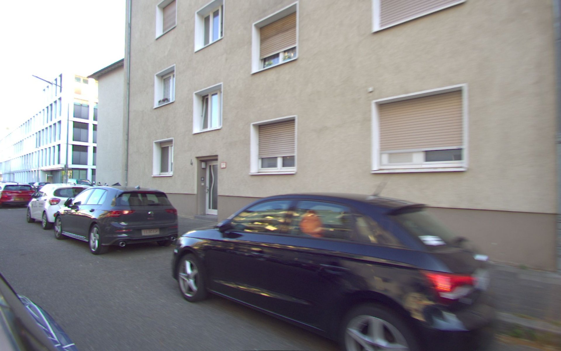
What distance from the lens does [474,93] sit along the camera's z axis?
526 centimetres

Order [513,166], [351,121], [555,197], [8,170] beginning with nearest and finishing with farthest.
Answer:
1. [555,197]
2. [513,166]
3. [351,121]
4. [8,170]

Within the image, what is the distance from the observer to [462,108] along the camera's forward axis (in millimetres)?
5637

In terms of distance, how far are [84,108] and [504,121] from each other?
173 ft

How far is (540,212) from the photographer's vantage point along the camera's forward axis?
15.3 ft

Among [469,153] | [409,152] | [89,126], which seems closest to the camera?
[469,153]

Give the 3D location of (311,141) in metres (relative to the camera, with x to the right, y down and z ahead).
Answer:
(0.91, -0.83, 7.60)

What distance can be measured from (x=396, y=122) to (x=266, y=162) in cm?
416

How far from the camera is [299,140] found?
25.7 feet

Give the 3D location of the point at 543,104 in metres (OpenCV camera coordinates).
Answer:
(4.26, -1.09, 4.66)

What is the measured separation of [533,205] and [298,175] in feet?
15.7

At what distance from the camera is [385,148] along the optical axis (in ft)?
21.7

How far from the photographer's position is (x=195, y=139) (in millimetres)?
11127

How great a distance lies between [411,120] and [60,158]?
4931 cm

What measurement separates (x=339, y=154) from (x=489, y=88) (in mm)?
3087

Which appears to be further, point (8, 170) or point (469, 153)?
point (8, 170)

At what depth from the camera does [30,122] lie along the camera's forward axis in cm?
5832

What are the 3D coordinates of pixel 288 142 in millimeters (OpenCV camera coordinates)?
(360, -894, 8488)

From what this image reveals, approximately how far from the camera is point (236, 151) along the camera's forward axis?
376 inches

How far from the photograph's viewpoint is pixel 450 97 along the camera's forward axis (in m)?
5.84

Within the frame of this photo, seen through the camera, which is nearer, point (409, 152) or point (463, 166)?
point (463, 166)

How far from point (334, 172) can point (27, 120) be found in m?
75.0

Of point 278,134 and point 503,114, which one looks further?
point 278,134
